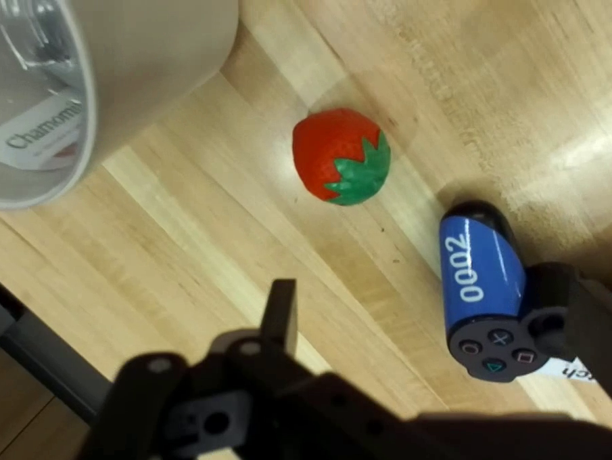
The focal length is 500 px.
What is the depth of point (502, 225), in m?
0.234
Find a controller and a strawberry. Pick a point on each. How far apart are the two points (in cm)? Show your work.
Controller: at (483, 278), depth ≈ 22.9 cm
Strawberry: at (341, 157), depth ≈ 21.3 cm
Offset across the image ≈ 8.4 cm
Depth offset = 22.9 - 21.3 = 1.6 cm
Distance = √(offset across the image² + depth offset²) = √(8.4² + 1.6²) = 8.6 cm
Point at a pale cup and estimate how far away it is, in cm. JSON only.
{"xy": [172, 53], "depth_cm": 17.4}
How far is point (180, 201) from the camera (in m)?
0.299
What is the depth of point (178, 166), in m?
0.286
